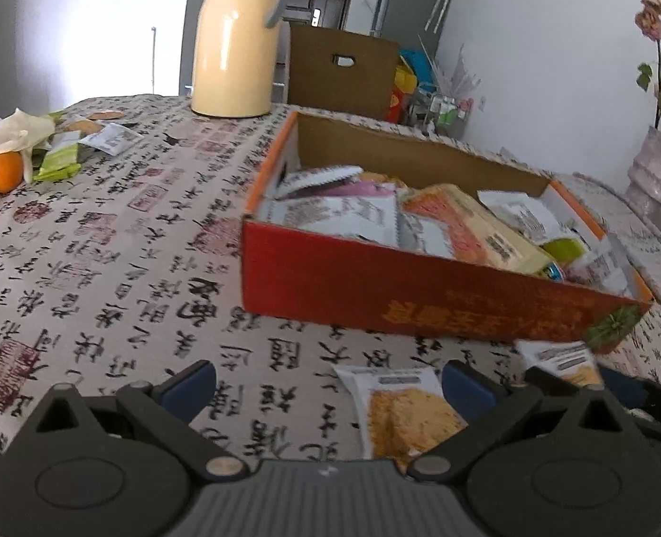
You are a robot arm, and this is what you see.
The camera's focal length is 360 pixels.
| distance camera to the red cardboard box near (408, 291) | 197 millimeters. |
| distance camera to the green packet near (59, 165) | 292 millimeters. |
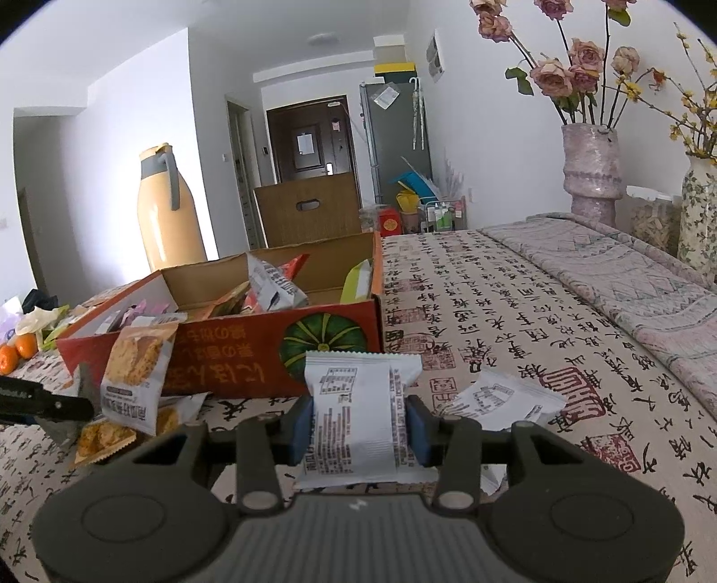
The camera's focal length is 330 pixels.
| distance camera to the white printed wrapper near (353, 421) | 120 millimeters. |
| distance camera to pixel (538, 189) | 959 millimeters. |
